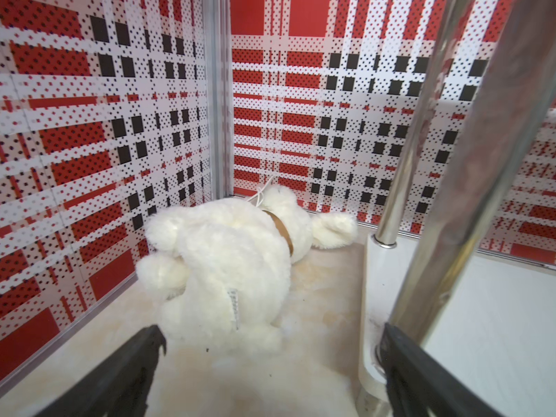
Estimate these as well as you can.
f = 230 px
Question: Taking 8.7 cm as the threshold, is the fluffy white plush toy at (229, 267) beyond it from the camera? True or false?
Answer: True

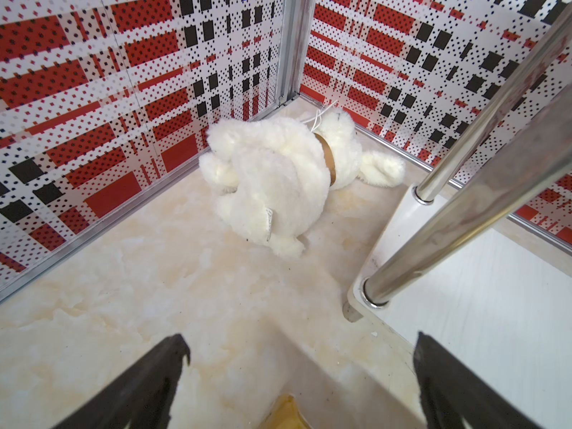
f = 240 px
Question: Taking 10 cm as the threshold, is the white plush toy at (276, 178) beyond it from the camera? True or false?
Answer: True

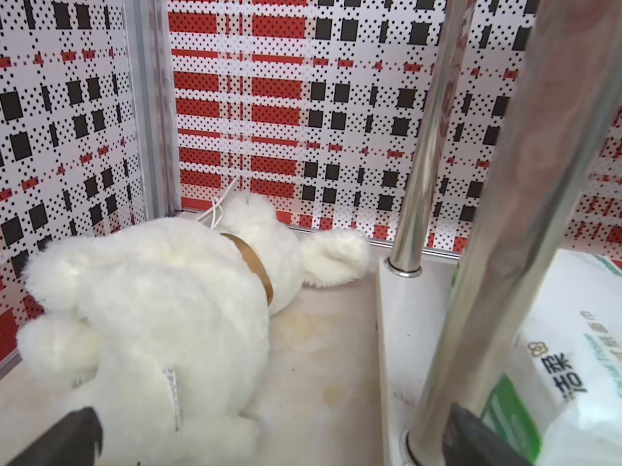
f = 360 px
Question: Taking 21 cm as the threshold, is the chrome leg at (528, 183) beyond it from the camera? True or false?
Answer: False

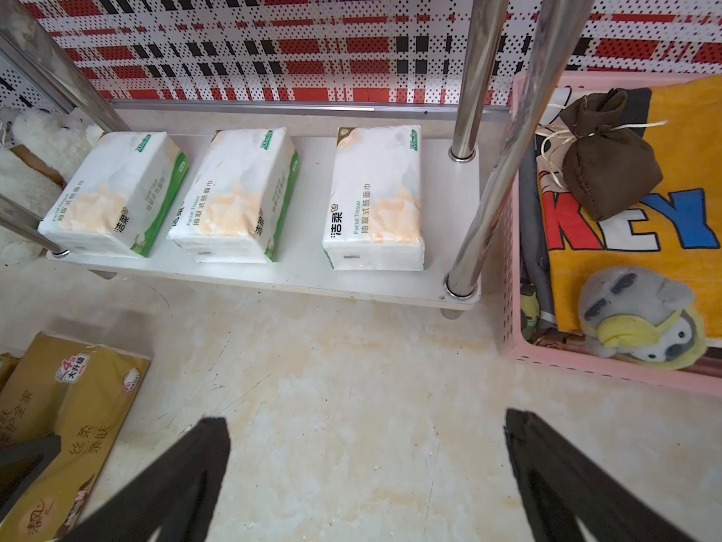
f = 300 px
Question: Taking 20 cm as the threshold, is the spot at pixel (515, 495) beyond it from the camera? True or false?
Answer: True

